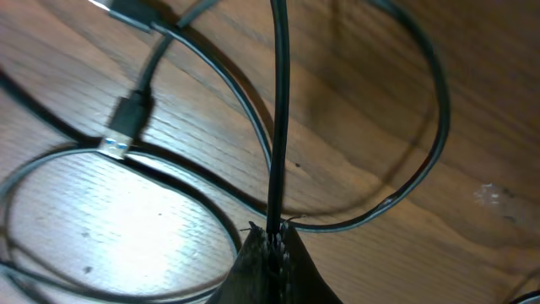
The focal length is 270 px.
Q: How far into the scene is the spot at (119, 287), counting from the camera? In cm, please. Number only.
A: 17.7
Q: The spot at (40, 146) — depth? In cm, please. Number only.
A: 14.8
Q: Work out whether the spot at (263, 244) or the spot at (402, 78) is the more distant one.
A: spot at (402, 78)
